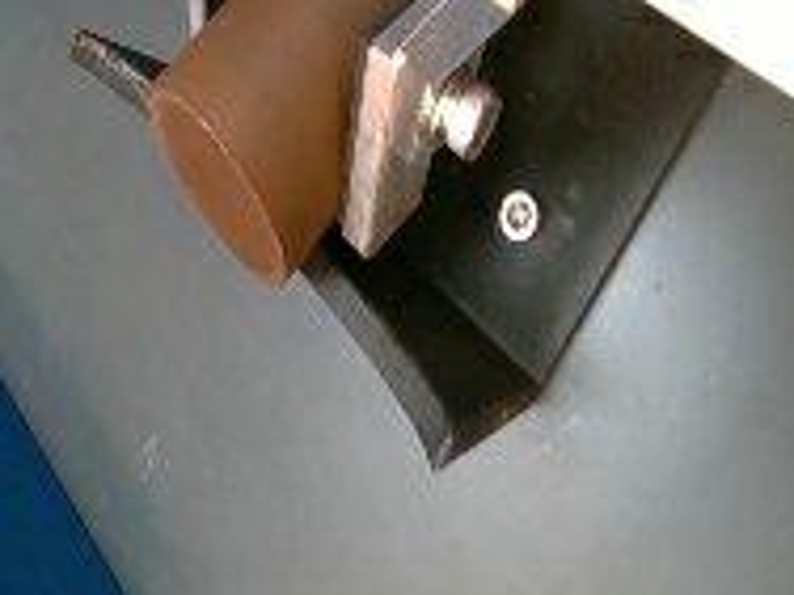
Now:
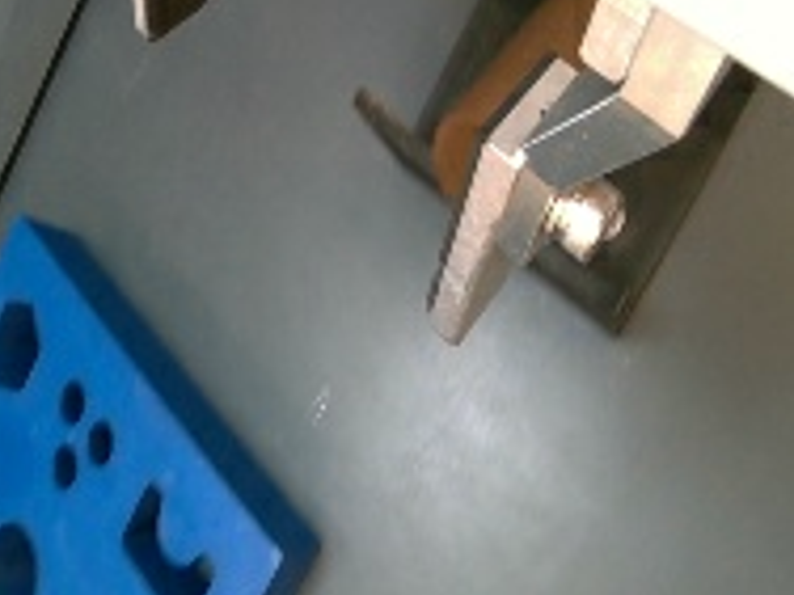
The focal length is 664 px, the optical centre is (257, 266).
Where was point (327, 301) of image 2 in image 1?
[154, 315]
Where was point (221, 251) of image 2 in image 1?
[42, 239]
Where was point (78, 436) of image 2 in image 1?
out of view
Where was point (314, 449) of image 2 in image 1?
[143, 518]
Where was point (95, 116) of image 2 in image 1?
out of view
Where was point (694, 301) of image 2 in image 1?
[664, 355]
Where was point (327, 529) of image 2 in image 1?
out of view
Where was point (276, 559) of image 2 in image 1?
out of view
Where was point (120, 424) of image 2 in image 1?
out of view
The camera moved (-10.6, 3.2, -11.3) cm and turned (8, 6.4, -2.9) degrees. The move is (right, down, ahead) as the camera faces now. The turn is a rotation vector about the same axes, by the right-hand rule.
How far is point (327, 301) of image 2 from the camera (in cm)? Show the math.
In image 1: (154, 315)
Lens distortion: small, but non-square pixels can throw off triangulation
Depth by eye ~ 35.7 cm
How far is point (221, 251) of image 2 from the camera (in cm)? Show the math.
In image 1: (42, 239)
Lens distortion: small
Without the rotation = (42, 239) rotated by (-8, -6.4, 2.9) degrees = (-45, 320)
Parallax in x = -45 - 221 = -266 px
Pixels from centre = -45 - 257 = -302 px
Depth = (focal length * move right - pixels from centre * move ahead) / parallax = (664 * (-10.6) - (-302) * (-11.3)) / (-266) = (-7038.4 - 3412.6) / (-266) = -10451 / (-266) = 39.3 cm
